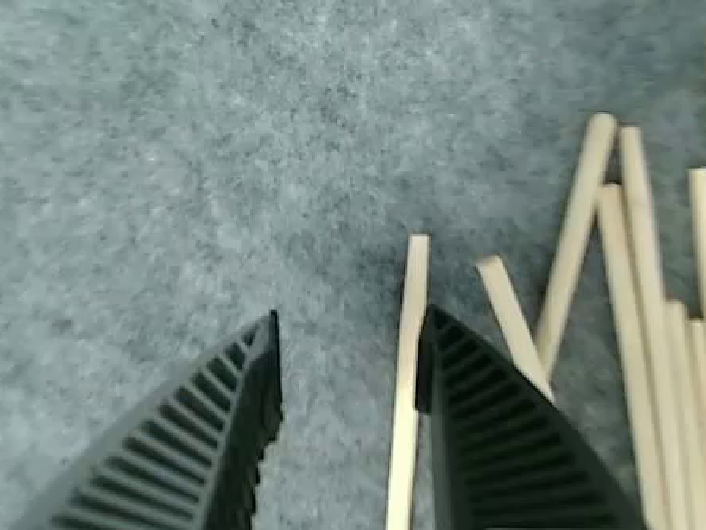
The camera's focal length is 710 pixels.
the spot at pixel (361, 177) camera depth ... 17 centimetres
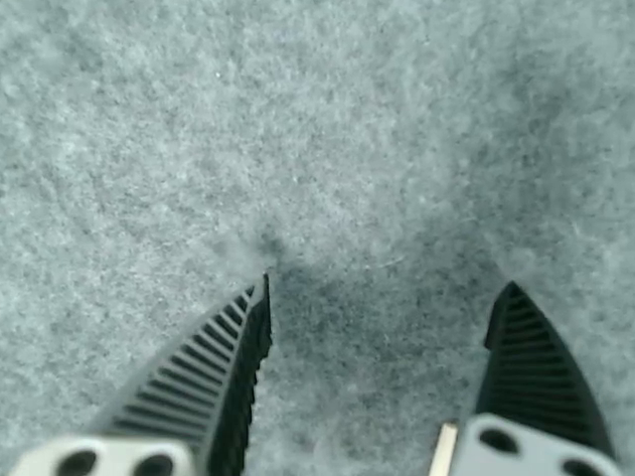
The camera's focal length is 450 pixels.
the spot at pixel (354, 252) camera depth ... 13 centimetres
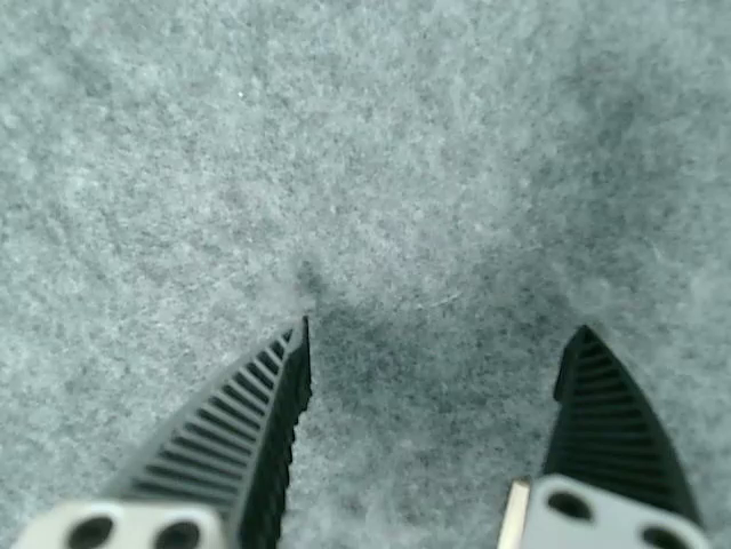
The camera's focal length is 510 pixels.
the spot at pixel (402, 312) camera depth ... 13 centimetres
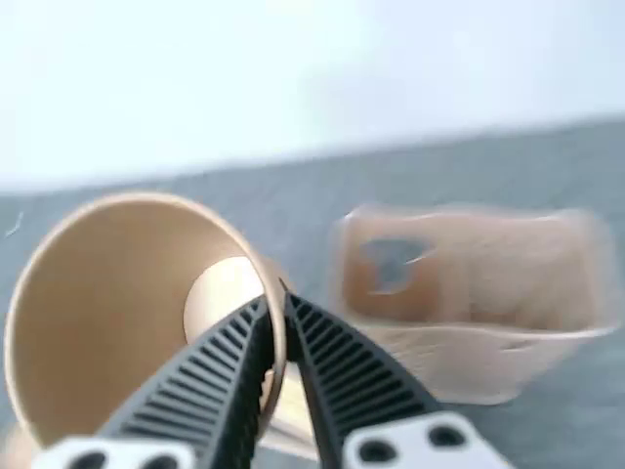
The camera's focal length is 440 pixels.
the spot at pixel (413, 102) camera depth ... 46 centimetres
